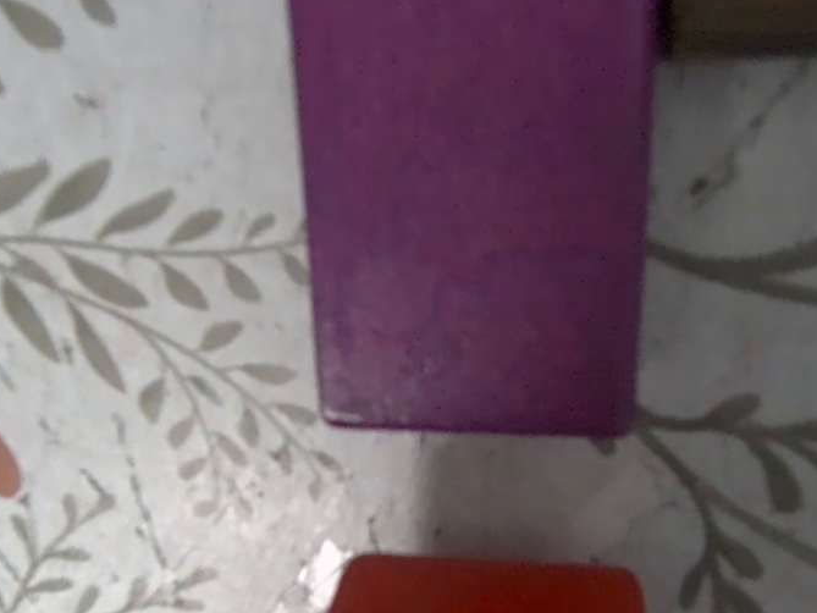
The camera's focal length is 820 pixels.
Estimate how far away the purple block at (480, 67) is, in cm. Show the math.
Physical size ≈ 2.8 cm
Endpoints: (294, 67), (655, 67)
Size in the image = 655 - 294 = 361 px
Distance = focal length · physical size / size in the image = 820 · 2.8 / 361 = 6.4 cm
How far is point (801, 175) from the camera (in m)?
0.078
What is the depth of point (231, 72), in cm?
8.0
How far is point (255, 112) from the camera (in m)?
0.081
